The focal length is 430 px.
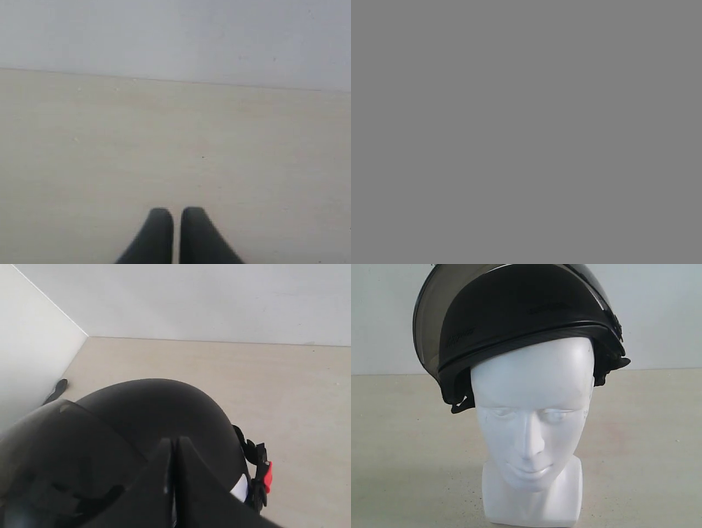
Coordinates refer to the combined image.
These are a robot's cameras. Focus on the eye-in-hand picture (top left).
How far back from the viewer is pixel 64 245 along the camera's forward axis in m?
0.376

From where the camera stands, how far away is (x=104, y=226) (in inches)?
15.64

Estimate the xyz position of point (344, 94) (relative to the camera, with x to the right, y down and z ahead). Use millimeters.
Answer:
(265, -57, 678)

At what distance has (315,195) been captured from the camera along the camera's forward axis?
1.479 ft

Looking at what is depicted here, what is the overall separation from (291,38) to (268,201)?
0.305m

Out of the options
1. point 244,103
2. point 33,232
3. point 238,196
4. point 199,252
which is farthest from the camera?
point 244,103

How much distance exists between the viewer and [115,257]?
14.38 inches

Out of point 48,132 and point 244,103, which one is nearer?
point 48,132

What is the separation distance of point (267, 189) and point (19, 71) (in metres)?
0.449

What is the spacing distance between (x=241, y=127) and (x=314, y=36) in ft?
0.639

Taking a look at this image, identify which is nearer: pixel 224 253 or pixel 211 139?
pixel 224 253

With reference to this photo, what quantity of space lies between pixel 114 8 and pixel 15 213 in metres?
0.349

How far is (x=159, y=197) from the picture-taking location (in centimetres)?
43.7

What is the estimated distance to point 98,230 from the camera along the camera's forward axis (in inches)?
15.45

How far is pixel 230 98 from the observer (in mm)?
648

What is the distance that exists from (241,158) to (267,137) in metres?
0.065

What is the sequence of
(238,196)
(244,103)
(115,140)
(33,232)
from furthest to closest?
(244,103), (115,140), (238,196), (33,232)

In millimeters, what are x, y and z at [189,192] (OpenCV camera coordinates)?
(15, 63, 446)

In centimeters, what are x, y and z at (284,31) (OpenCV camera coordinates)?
(16.2, -14.8, 64.1)

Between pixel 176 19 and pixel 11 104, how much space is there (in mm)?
264

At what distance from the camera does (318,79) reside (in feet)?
2.227

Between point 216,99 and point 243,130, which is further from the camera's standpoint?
point 216,99

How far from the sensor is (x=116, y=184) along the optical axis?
45.2cm
